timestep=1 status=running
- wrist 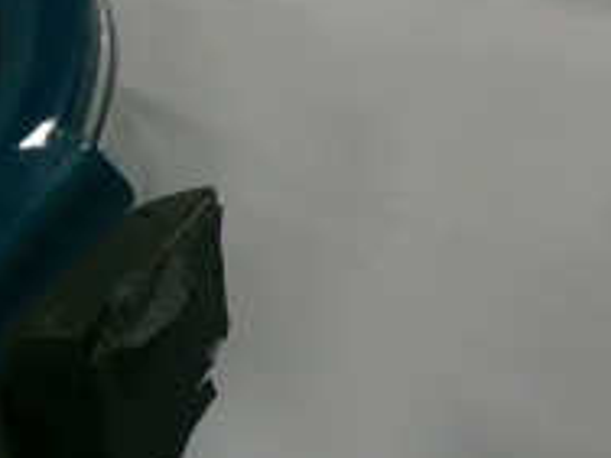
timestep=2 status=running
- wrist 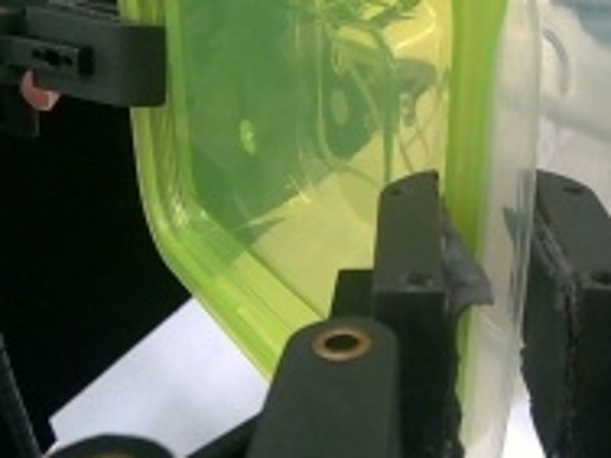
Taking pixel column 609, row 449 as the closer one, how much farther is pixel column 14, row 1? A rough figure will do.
Approx. 16 cm
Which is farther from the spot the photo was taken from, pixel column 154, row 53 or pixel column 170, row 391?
Pixel column 170, row 391
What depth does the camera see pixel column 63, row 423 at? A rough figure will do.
Approx. 61 cm
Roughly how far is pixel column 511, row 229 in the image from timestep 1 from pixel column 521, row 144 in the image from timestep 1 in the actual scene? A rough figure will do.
Approx. 3 cm
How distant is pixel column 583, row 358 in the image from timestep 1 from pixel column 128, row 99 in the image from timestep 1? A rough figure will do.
Approx. 15 cm
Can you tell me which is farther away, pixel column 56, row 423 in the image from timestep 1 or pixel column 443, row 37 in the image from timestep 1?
Pixel column 443, row 37 in the image from timestep 1
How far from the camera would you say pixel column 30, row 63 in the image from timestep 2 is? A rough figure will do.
Approx. 21 cm
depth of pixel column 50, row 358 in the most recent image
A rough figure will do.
Approx. 140 cm
